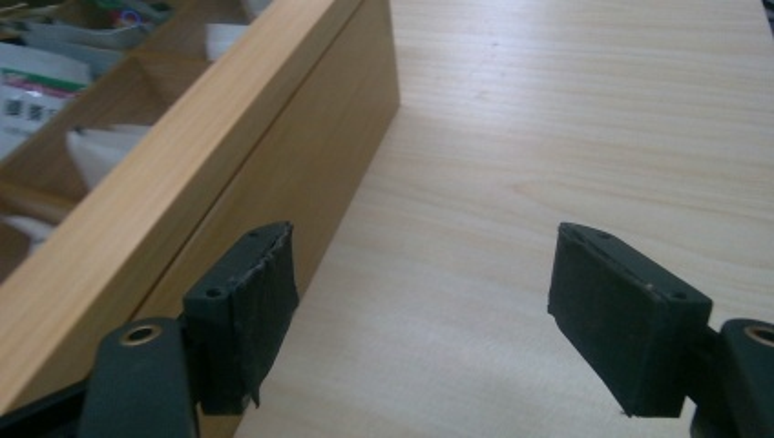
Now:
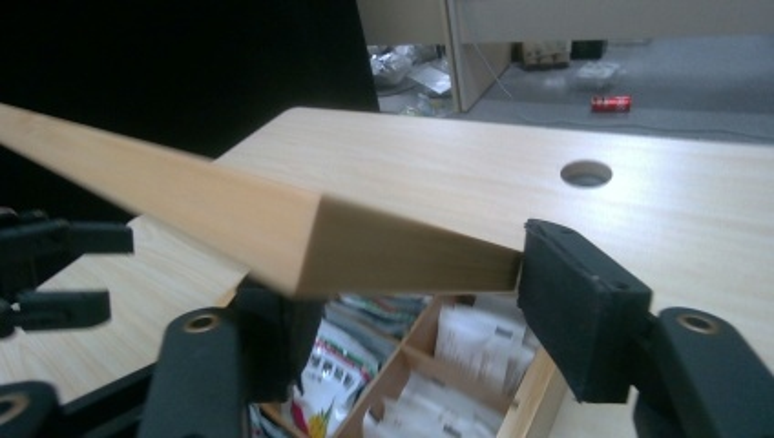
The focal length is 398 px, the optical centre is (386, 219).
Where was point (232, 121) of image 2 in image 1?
out of view
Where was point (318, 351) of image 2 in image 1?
[14, 92]
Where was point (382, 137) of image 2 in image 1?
out of view
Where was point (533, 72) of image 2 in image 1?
out of view
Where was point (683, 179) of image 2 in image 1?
out of view
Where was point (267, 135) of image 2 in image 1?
out of view
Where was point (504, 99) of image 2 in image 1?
out of view
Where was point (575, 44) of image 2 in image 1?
out of view
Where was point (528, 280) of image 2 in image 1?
on the gripper
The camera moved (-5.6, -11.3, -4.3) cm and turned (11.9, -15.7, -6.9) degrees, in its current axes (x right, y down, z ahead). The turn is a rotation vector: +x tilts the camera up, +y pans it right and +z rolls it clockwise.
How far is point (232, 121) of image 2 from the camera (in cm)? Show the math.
Same point in image 1: out of view, so can't triangulate
Estimated depth ≈ 117.2 cm
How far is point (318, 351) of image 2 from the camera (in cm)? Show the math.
Same point in image 1: (14, 92)
Lens distortion: small
With the camera's turn undone = (14, 92) rotated by (-11.9, 15.7, 6.9) degrees = (200, 164)
Shift in y = 164 - 351 = -187 px
Pixels from centre = 164 - 219 = -55 px
Depth = (focal length · move down - pixels from centre · move ahead) / shift = (398 · (-11.3) - (-55) · (-4.3)) / (-187) = (-4497.4 - 236.5) / (-187) = -4733.9 / (-187) = 25.3 cm
